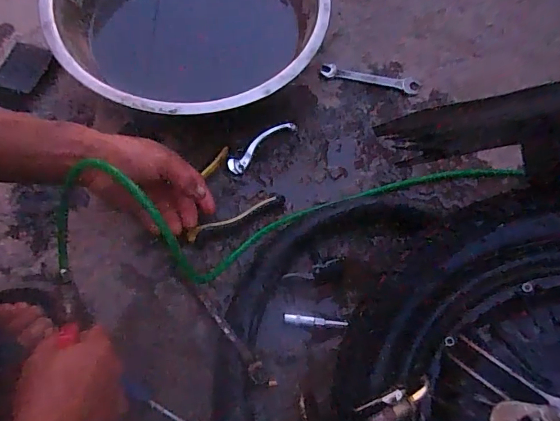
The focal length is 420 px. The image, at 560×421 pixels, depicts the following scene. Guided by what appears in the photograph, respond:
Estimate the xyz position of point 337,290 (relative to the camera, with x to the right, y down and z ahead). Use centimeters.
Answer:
(7.1, 9.9, 51.2)

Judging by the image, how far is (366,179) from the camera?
0.585 metres

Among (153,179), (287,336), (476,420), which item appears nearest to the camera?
(476,420)

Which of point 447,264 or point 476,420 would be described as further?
point 447,264

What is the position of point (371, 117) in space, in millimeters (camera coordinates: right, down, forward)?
(137, -139, 619)

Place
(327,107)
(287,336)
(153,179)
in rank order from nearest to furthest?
(153,179) < (287,336) < (327,107)

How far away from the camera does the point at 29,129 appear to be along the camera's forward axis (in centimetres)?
40.2

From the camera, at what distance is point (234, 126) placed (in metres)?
0.626

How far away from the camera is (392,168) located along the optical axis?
0.591 meters

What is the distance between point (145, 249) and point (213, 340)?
146mm

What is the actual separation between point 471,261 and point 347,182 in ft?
0.621

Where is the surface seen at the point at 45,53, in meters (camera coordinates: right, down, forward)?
(-0.344, -0.230, 0.611)

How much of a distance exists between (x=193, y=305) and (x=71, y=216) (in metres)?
0.200

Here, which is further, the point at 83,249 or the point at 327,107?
the point at 327,107

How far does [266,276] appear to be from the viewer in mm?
521

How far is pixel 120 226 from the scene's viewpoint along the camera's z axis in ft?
1.761

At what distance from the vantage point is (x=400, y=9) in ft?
2.324

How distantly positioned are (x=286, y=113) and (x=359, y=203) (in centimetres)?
17.8

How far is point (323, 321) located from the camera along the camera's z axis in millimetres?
503

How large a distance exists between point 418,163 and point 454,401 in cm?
36.4

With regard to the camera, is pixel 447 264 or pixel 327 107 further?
pixel 327 107

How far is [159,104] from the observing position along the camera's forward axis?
0.487 meters

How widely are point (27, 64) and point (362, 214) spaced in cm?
52.6
